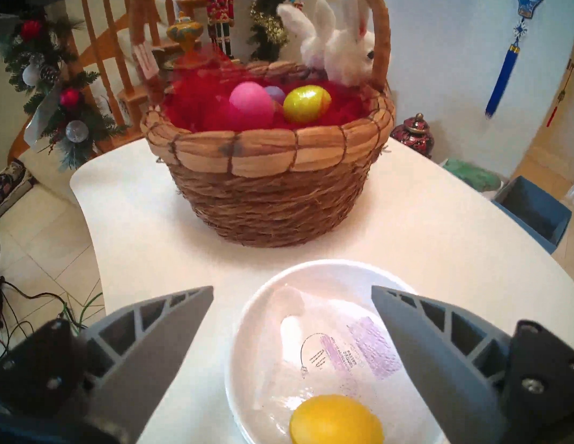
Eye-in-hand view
(1) Judging by depth only, is the white bowl at (251, 327) nearer to the viewer than the surface at (218, 352)?
Solution: Yes
(2) Judging by depth only, is the loose printed wrapper at (347, 357) nearer to the viewer than the surface at (98, 145)?
Solution: Yes
(3) Judging by depth only, is the surface at (373, 198) nearer to the viewer than the surface at (419, 136)?
Solution: Yes
(4) Judging by depth only, is the surface at (454, 419) nearer to the viewer than the surface at (169, 62)?
Solution: Yes
